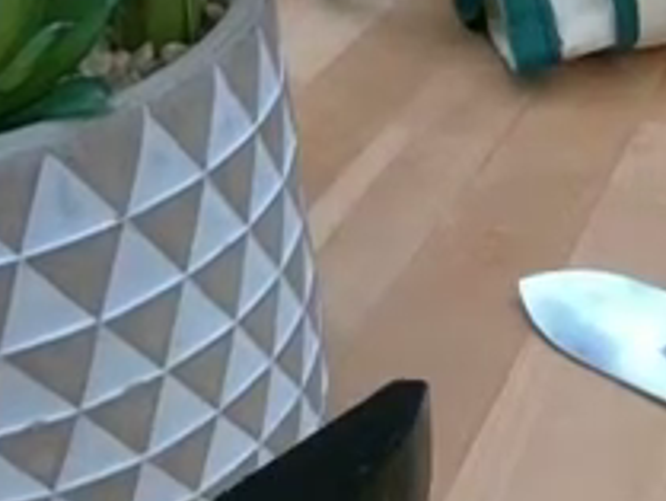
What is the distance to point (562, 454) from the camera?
265 millimetres

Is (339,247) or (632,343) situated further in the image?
(339,247)

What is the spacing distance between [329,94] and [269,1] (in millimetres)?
218

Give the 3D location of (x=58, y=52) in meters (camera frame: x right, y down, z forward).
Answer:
(-0.046, -0.034, 0.189)

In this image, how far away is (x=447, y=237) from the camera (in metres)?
0.348

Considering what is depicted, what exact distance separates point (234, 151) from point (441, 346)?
0.412ft

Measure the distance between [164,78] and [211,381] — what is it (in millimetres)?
62

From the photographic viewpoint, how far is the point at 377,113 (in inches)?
16.62

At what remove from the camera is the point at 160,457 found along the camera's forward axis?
0.700 feet

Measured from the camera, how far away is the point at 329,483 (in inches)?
3.16

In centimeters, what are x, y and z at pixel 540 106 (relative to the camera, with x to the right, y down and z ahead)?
(8.4, -5.8, 41.2)

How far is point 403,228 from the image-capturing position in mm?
356

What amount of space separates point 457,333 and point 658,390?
63mm

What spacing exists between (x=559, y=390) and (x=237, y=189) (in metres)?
0.125

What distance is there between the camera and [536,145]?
1.278ft

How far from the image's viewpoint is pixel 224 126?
0.648 feet

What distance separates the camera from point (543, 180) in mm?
371

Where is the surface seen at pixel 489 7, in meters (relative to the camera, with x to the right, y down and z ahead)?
(0.069, -0.106, 0.445)

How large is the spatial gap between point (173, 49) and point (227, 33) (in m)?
0.018
